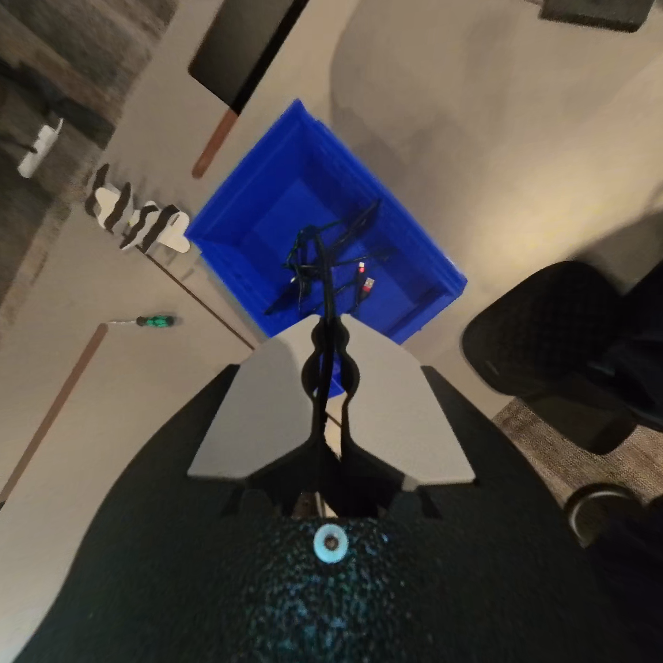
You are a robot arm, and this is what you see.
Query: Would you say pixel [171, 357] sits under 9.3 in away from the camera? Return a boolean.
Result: false
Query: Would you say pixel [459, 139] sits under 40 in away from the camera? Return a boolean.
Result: true
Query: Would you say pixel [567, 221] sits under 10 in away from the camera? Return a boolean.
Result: false
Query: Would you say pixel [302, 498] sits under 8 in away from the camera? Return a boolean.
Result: false
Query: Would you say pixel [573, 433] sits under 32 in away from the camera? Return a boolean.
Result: true
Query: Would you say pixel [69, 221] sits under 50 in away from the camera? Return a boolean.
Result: true
